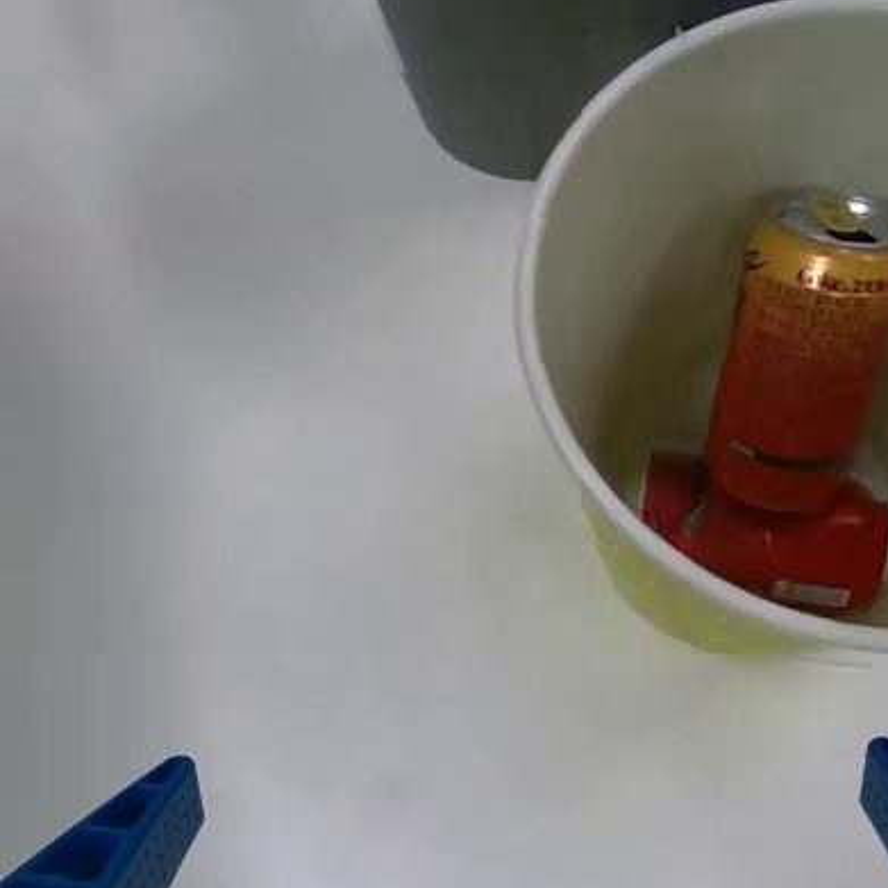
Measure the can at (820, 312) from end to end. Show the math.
Physical size ~ 13.3 cm
Edges: (778, 508), (846, 195)
Size in the image = sqrt((846 - 778)**2 + (508 - 195)**2) = 320 px
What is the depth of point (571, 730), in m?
0.46
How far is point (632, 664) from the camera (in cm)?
47.2
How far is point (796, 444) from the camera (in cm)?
37.2
